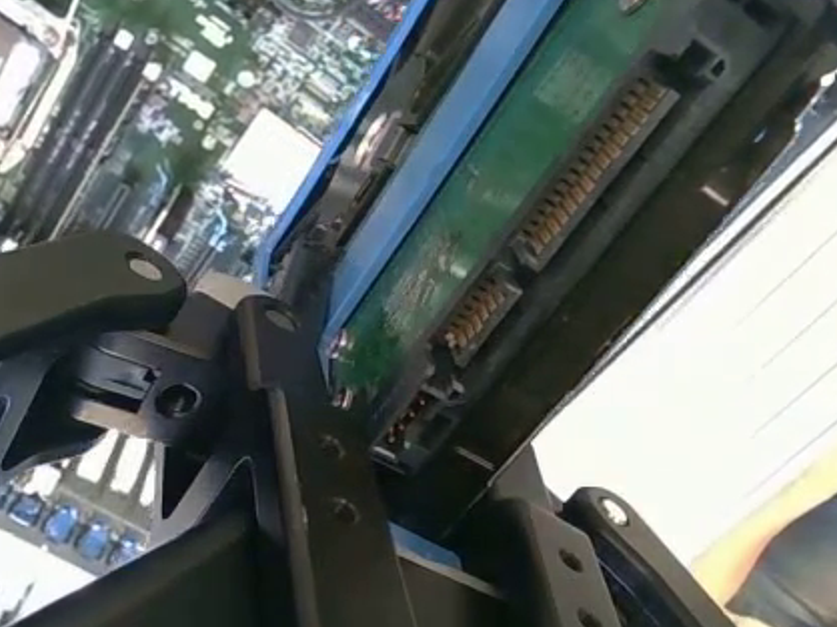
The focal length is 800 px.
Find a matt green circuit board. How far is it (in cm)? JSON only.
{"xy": [559, 97], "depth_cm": 10.1}
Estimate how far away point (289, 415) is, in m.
0.09
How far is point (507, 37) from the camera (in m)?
0.12
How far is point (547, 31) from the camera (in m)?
0.11
